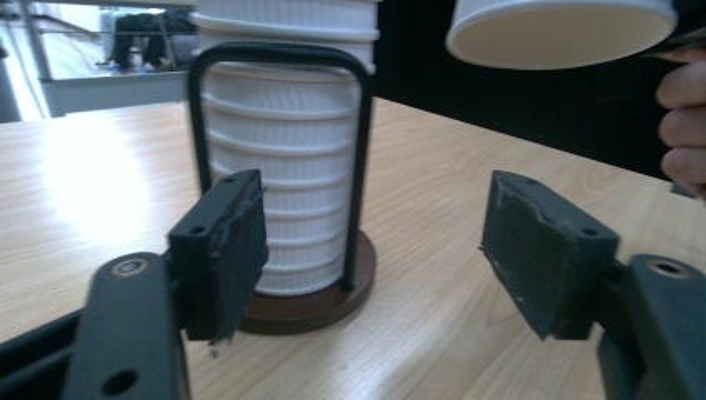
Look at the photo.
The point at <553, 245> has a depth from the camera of 76 mm.
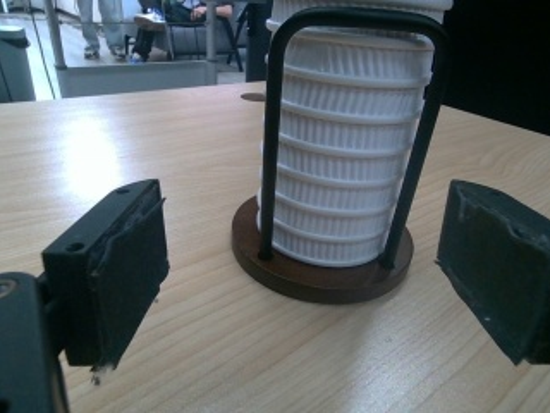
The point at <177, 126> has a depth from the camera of 394 mm.
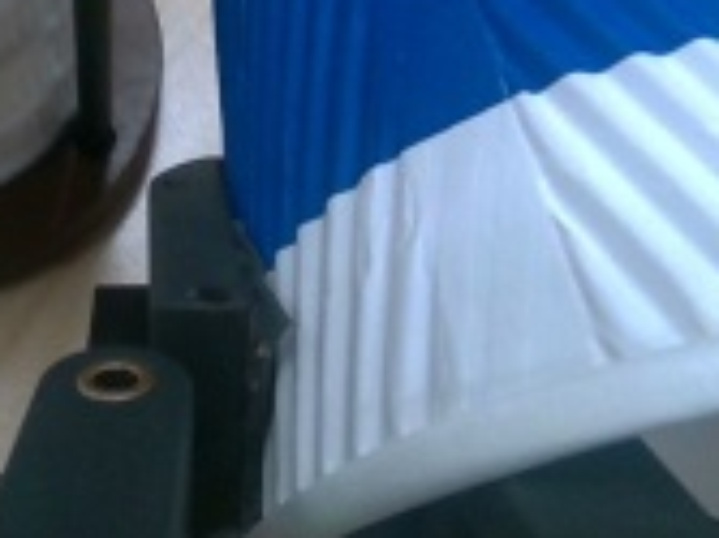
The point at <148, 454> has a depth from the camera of 67 mm.
